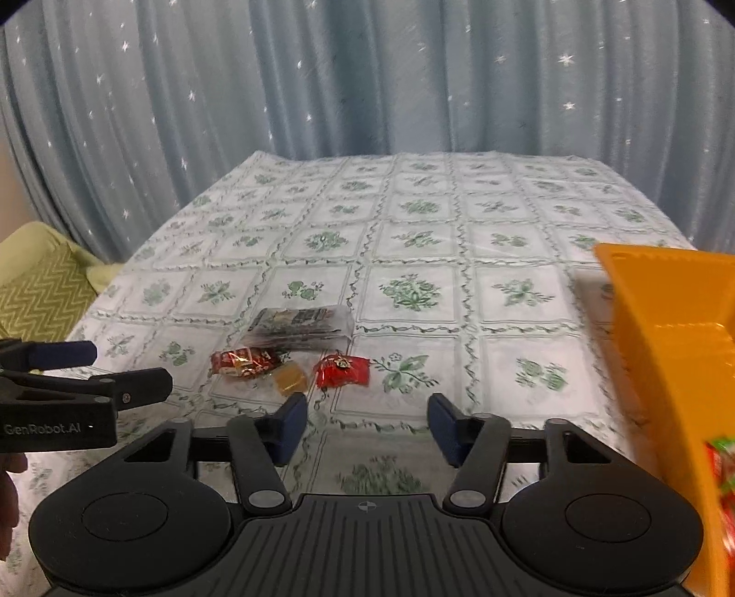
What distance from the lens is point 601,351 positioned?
21.9 cm

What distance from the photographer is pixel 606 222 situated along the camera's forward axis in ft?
1.15

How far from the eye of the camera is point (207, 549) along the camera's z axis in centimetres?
4.1

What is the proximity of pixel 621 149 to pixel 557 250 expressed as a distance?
57.8 centimetres

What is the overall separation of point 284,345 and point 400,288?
115 millimetres

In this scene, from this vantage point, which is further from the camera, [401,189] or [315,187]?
[315,187]

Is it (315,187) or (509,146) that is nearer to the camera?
(315,187)

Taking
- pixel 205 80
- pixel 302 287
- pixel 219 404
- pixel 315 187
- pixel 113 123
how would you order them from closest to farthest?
pixel 219 404, pixel 302 287, pixel 315 187, pixel 205 80, pixel 113 123

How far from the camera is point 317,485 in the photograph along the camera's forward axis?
0.18m

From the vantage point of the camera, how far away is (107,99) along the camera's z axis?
0.63 meters

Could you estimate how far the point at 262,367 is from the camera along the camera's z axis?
9.73 inches

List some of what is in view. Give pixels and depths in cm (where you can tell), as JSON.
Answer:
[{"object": "small amber candy", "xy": [289, 381], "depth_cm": 23.6}, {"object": "squarer red wrapped candy", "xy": [344, 369], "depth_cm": 23.1}, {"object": "long red wrapped candy", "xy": [243, 363], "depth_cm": 24.4}, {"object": "orange bin", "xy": [670, 331]}]

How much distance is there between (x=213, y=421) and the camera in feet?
0.74

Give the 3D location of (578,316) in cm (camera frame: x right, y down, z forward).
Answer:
(17.8, -0.1, 24.9)

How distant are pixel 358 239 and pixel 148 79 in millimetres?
752

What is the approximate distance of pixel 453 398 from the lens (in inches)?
8.54

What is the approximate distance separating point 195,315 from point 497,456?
32.5 centimetres

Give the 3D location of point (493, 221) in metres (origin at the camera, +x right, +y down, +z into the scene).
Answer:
(0.150, -0.114, 0.375)
